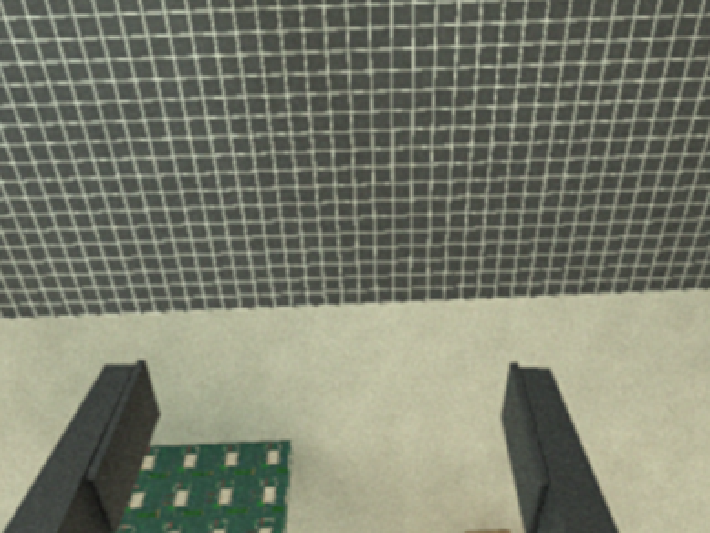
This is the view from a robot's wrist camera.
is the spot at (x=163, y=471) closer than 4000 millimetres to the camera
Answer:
Yep
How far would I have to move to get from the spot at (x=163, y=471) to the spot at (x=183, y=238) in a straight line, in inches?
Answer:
That's roughly 54.1 inches.
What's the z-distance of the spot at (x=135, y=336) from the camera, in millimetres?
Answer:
I'd estimate 1487 millimetres.
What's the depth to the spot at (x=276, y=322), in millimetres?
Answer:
Roughly 1468 millimetres from the viewpoint.
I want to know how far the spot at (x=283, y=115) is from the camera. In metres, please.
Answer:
It's 0.386 metres away.
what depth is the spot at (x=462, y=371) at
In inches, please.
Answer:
Maybe 62.0 inches.
